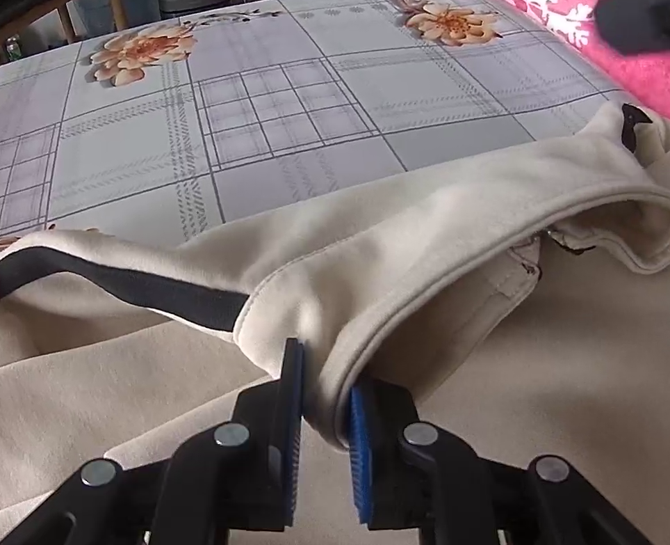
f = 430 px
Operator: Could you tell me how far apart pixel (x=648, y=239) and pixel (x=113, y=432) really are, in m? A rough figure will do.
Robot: 0.22 m.
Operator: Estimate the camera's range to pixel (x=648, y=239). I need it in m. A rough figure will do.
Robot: 0.15 m.
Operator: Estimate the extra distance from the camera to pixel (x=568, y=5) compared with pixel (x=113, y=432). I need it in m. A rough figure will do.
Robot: 0.22 m.
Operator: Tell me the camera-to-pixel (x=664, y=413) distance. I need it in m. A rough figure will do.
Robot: 0.13 m.
